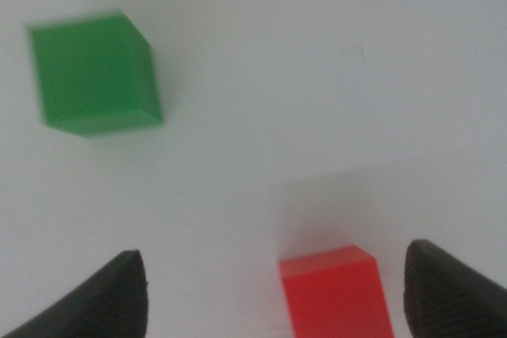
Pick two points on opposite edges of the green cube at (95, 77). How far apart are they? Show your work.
Actual size ≈ 6.2 cm
Edges: (85, 19), (105, 133)
Size in the image = √((105 - 85)² + (133 - 19)²) = 116 px
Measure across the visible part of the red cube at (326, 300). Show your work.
Actual size ≈ 4.7 cm
Edges: (288, 309), (382, 287)
Size in the image = √((382 - 288)² + (309 - 287)²) = 97 px
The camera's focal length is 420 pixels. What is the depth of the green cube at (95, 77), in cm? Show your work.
Distance = focal length × actual size / size in the image = 420 × 6.2 / 116 = 22.4 cm
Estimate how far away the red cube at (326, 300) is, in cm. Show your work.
Distance = focal length × actual size / size in the image = 420 × 4.7 / 97 = 20.4 cm
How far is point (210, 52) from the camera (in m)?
0.26
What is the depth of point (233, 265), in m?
0.26
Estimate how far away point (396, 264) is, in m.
0.26
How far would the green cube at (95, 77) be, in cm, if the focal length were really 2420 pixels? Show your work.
Distance = focal length × actual size / size in the image = 2420 × 6.2 / 116 = 129.3 cm
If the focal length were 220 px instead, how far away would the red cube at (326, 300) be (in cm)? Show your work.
Distance = focal length × actual size / size in the image = 220 × 4.7 / 97 = 10.7 cm
